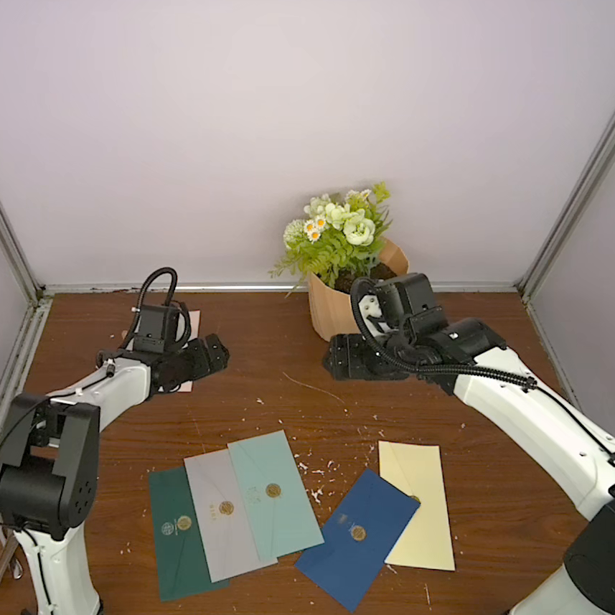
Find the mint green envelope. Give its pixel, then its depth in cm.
(280, 495), 91.1 cm
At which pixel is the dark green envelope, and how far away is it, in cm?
(184, 570), 83.7 cm
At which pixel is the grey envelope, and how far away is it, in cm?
(233, 540), 86.3 cm
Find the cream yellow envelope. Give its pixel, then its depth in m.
(428, 541), 0.858 m
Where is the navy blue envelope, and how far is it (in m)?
(361, 534), 0.865 m
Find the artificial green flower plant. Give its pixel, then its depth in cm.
(346, 256), 89.1 cm
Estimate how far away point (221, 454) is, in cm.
96.1
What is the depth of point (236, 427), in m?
1.01
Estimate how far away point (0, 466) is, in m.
0.53
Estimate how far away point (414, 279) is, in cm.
63.6
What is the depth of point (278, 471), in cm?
94.2
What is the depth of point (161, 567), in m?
0.84
